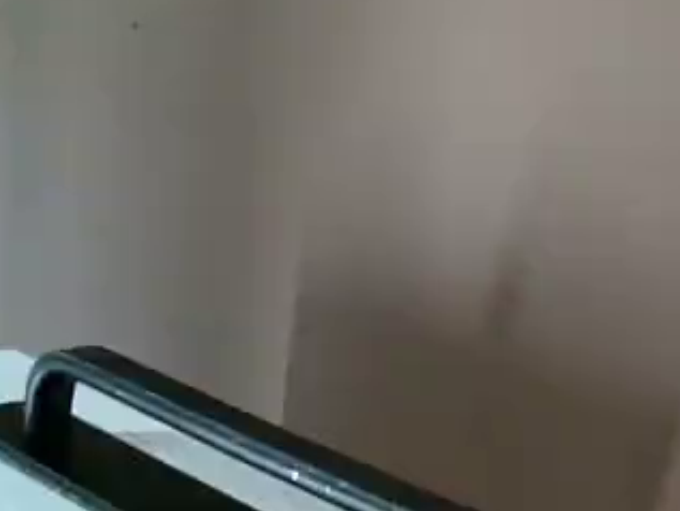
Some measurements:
what depth is the surface at (63,48) at
In mm, please. Tell me briefly.

Roughly 460 mm.

Please tell me whether the surface at (415,213) or the surface at (181,129) is farther from the camera. Answer in a sentence.

The surface at (181,129) is further.

what is distance of the surface at (367,265) to the camera
In mm, please. Tell me briefly.

Around 359 mm.

Which one is deeper in the image, the surface at (320,215) or the surface at (254,479)? Answer in a sentence.

The surface at (320,215) is farther.

Given 600 mm, is the surface at (573,258) nearer the camera than that? (Y/N)

Y

